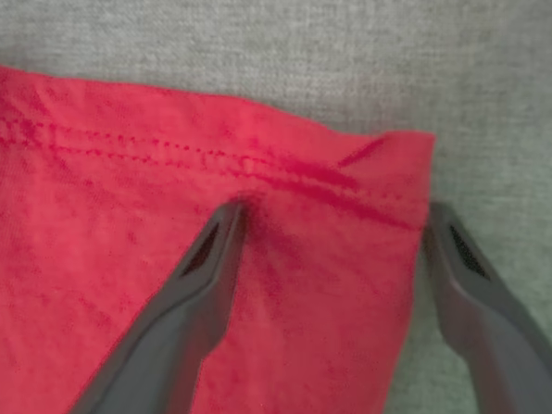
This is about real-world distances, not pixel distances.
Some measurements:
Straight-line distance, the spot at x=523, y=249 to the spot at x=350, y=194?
Just about 38 millimetres.
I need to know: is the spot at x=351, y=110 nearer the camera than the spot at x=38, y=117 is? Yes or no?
Yes
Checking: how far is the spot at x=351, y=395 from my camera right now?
Roughly 101 millimetres from the viewpoint.
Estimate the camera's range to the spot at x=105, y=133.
Roughly 113 millimetres from the viewpoint.
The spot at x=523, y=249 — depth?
That's 89 millimetres.
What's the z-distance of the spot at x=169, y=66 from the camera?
That's 108 millimetres.
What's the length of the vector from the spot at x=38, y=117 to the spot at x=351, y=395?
100 millimetres
